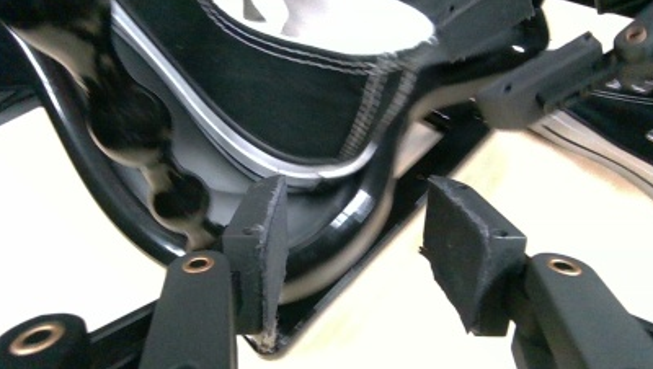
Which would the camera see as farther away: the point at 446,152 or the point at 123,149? The point at 446,152.
